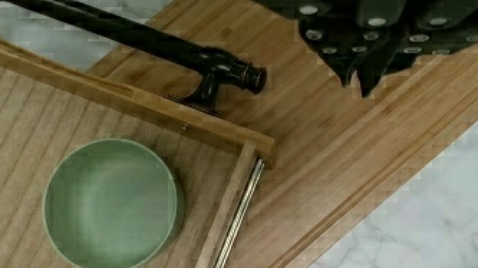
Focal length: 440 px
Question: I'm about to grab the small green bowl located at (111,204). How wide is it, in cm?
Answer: Approx. 12 cm

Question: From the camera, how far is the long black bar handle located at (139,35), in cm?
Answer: Approx. 38 cm

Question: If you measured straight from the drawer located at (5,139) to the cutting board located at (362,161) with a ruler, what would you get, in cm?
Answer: Approx. 36 cm

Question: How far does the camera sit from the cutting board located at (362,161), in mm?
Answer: Approx. 436 mm

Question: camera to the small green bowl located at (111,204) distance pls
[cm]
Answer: Approx. 43 cm

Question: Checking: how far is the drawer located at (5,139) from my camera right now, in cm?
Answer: Approx. 44 cm

